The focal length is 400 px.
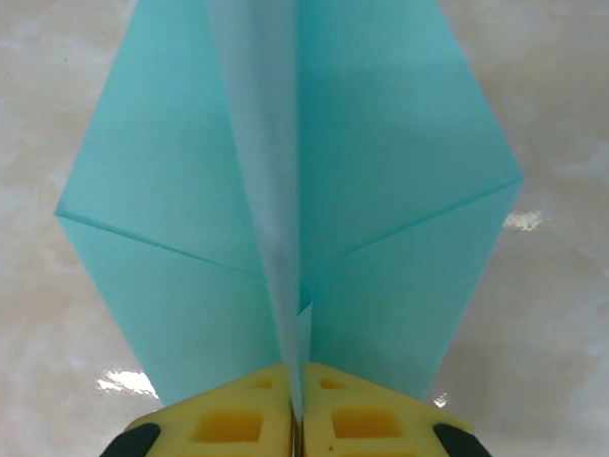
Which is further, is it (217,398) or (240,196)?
(240,196)

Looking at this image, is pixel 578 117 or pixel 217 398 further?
pixel 578 117

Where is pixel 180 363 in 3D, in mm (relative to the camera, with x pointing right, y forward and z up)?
(-32, 100, -34)

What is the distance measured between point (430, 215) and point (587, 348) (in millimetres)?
52

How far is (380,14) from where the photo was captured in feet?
0.301

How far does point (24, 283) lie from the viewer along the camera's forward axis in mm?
103

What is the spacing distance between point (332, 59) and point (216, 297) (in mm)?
63

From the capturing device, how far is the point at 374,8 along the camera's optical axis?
9.2 centimetres

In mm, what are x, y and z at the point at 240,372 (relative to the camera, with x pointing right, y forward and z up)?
(-16, 100, -36)

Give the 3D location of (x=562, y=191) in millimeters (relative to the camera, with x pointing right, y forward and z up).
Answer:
(62, 96, 9)

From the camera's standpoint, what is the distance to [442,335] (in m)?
0.098

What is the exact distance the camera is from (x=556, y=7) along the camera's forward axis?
92mm

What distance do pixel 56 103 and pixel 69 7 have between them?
0.076 feet

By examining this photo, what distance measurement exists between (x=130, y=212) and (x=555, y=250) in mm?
105

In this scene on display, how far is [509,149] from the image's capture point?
3.69 inches

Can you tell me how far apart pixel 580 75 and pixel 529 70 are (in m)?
0.012

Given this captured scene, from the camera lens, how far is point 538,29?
0.093 meters

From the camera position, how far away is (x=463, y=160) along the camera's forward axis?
3.66 inches

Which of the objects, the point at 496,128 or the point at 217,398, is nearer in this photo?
the point at 217,398

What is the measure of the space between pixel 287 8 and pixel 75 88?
5.6cm

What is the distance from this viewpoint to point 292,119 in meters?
0.096
